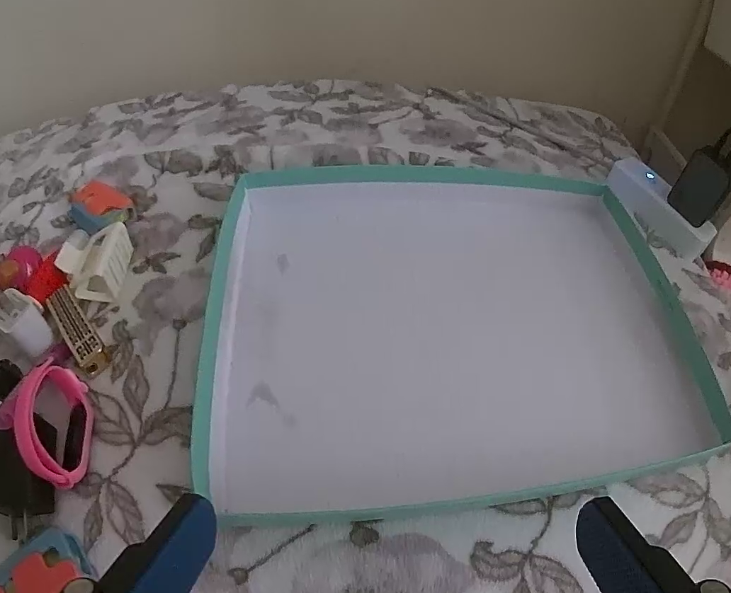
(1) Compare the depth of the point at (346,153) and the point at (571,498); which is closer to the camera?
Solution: the point at (571,498)
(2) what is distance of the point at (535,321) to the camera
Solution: 25.6 cm
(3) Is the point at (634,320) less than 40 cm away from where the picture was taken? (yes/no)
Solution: yes
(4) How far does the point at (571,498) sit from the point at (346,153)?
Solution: 30.5 cm
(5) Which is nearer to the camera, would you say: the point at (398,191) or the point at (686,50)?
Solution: the point at (398,191)
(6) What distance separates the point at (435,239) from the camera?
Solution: 29.8 cm
